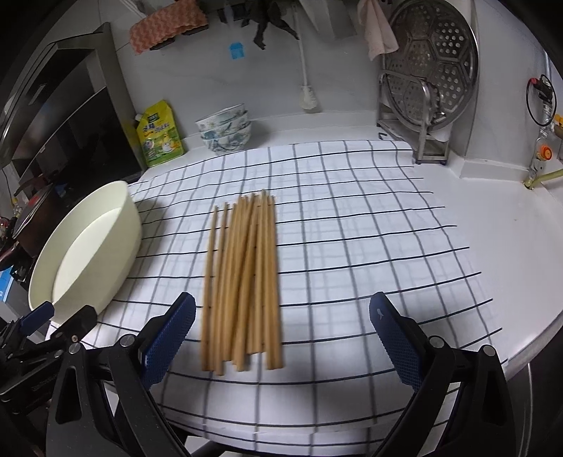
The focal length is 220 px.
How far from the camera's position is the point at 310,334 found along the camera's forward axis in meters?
0.182

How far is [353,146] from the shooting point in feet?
1.141

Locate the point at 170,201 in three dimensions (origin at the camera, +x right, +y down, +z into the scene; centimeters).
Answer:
(-21.3, -7.3, 36.5)

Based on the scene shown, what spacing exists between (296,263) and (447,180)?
0.322 metres

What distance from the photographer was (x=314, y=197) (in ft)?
1.010

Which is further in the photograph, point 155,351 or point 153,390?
point 153,390

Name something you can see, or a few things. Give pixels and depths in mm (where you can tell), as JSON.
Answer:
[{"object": "rack", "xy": [429, 73]}, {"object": "checked cloth", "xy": [352, 229], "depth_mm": 259}]

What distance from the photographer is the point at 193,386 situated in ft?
0.505

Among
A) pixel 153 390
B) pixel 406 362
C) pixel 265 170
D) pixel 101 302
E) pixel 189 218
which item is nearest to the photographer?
pixel 406 362

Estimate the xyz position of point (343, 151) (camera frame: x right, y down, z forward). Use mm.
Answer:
(108, -159, 354)

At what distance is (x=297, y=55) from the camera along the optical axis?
0.369m

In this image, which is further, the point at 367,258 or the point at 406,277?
the point at 367,258

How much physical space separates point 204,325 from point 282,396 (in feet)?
0.336

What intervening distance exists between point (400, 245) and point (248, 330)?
0.629 feet

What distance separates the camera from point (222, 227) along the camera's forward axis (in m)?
0.288

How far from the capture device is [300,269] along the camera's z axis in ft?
0.761

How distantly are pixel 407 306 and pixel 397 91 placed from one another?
17.64 inches

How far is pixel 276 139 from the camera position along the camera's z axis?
480 mm
